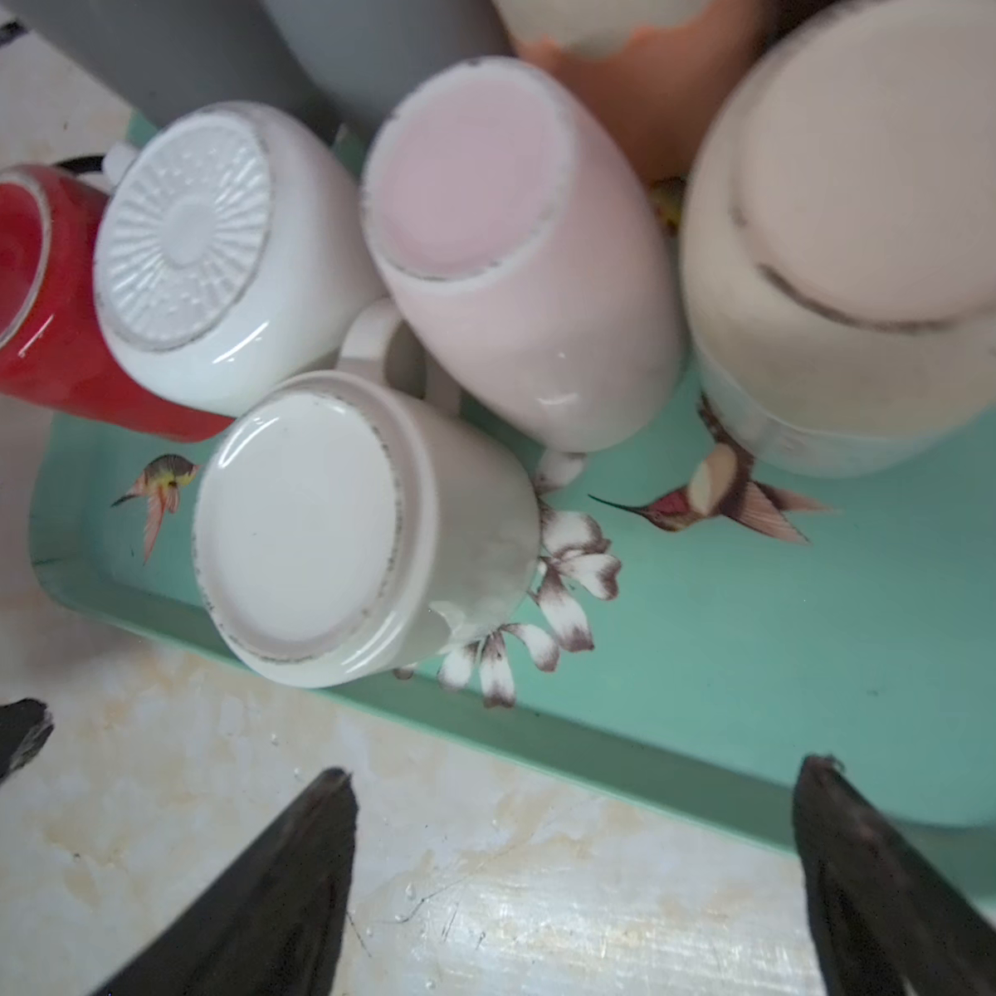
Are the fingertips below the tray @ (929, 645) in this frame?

Yes.

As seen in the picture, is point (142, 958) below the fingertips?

Yes.

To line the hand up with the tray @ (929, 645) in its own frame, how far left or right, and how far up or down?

Right: 11.2 cm / down: 3.5 cm.

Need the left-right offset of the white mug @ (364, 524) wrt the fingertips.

Left: 5.6 cm.

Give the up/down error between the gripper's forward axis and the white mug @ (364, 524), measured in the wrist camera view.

Up: 1.3 cm.

